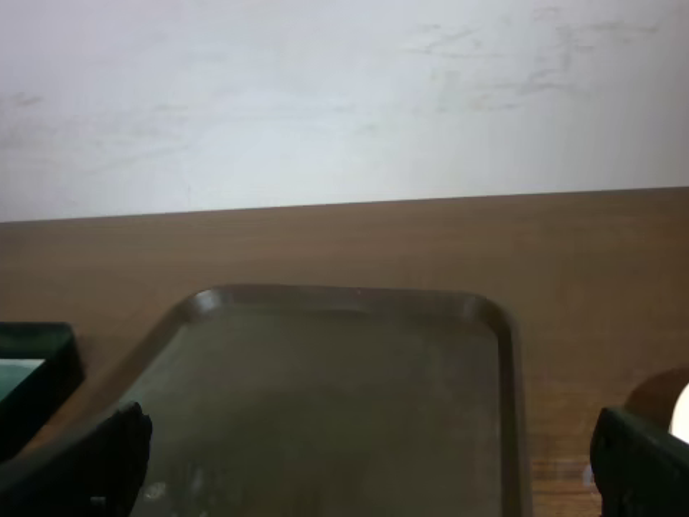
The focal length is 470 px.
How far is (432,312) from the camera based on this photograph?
0.402 metres

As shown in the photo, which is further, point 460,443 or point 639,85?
point 639,85

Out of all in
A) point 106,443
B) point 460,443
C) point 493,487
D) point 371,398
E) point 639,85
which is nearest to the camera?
point 106,443

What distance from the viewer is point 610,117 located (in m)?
0.538

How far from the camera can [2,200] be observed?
0.725m

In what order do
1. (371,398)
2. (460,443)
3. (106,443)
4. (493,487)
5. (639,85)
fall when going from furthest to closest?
(639,85) > (371,398) > (460,443) > (493,487) > (106,443)

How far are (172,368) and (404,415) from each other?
19.4 centimetres

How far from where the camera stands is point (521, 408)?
29.4 cm

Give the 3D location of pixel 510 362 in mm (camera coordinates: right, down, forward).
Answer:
(120, 75, 331)

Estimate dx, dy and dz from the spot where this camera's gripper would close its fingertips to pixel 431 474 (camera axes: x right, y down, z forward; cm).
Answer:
(4.6, 9.2, 17.4)

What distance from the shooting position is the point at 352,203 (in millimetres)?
643

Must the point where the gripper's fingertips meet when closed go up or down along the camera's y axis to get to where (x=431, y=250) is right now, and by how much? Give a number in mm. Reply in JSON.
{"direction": "up", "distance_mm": 43}

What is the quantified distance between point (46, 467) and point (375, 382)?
11.25 inches

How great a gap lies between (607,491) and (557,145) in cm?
55.5

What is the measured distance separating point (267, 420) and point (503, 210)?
15.16 inches

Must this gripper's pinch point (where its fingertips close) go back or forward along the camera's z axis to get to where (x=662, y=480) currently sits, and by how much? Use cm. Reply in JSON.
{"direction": "back", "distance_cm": 2.4}

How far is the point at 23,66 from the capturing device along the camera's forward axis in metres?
0.616

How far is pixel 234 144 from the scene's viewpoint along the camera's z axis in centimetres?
62.6

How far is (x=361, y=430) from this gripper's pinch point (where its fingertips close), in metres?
0.223

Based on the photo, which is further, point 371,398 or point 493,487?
point 371,398

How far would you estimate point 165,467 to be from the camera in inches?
11.79

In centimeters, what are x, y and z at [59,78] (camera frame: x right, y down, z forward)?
(-36.8, -23.3, 61.6)

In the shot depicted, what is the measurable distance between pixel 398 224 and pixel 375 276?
11.8cm

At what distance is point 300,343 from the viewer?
39.0cm

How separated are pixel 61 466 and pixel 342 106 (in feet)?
1.826

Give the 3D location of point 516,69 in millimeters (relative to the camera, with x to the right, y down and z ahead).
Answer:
(200, -220, 529)

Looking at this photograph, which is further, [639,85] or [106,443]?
[639,85]
